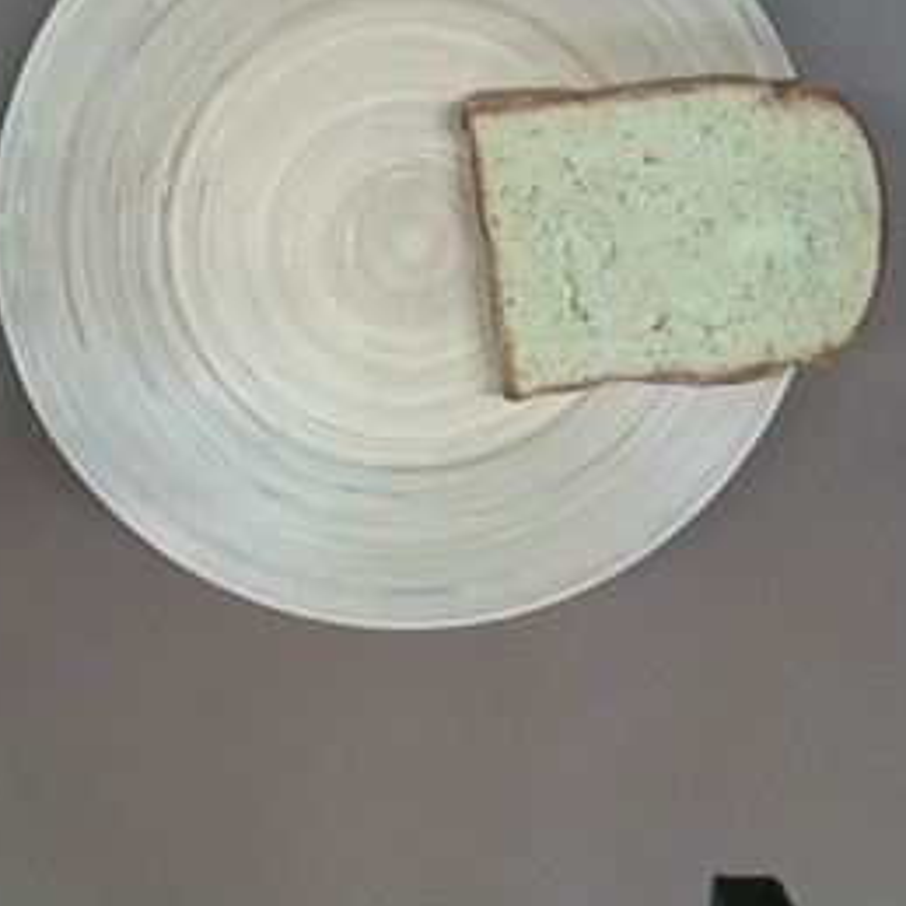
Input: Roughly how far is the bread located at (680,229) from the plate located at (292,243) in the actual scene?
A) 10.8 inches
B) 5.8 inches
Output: B
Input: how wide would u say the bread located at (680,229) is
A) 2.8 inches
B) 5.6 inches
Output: B
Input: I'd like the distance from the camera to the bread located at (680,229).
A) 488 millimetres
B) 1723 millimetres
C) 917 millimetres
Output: A
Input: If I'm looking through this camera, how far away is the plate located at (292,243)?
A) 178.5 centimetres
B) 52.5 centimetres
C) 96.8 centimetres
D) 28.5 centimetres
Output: B
